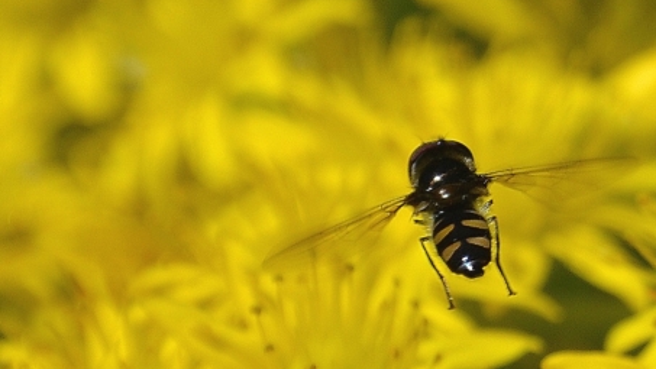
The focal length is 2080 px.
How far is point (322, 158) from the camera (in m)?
0.096
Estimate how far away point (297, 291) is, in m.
0.081
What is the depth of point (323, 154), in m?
0.097
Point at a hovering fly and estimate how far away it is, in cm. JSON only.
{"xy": [445, 209], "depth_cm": 8.0}
